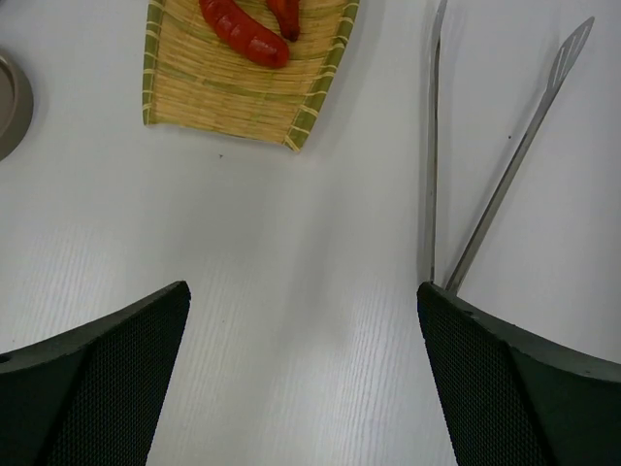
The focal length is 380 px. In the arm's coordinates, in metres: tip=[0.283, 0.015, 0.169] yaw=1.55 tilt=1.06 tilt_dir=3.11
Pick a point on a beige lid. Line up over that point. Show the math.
Beige lid: at (16, 91)
Where the gripper would land: (300, 297)
Offset right in the image ~ -0.236 m
Offset up in the image ~ 0.167 m
Image right, in the arm's axes = (cos(yaw), sin(yaw)) = (cos(1.55), sin(1.55)) = (0.021, 1.000)
Image up, in the arm's axes = (-sin(yaw), cos(yaw)) = (-1.000, 0.021)
Move = offset right * image right + offset up * image up = -0.236 * (0.021, 1.000) + 0.167 * (-1.000, 0.021) = (-0.172, -0.232) m
Target = tip + move = (0.283, 0.015) + (-0.172, -0.232) = (0.111, -0.217) m
Distance to move = sqrt((-0.172)**2 + (-0.232)**2) = 0.289 m
Already lined up (within 0.02 m)? 0.289 >= 0.02, so no
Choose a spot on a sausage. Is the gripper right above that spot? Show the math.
Sausage: at (248, 38)
Where the gripper would land: (300, 297)
Offset right in the image ~ -0.041 m
Offset up in the image ~ 0.201 m
Image right, in the arm's axes = (cos(yaw), sin(yaw)) = (cos(1.55), sin(1.55)) = (0.021, 1.000)
Image up, in the arm's axes = (-sin(yaw), cos(yaw)) = (-1.000, 0.021)
Move = offset right * image right + offset up * image up = -0.041 * (0.021, 1.000) + 0.201 * (-1.000, 0.021) = (-0.202, -0.037) m
Target = tip + move = (0.283, 0.015) + (-0.202, -0.037) = (0.081, -0.022) m
Distance to move = sqrt((-0.202)**2 + (-0.037)**2) = 0.205 m
Lined up (within 0.02 m)? 0.205 >= 0.02, so no
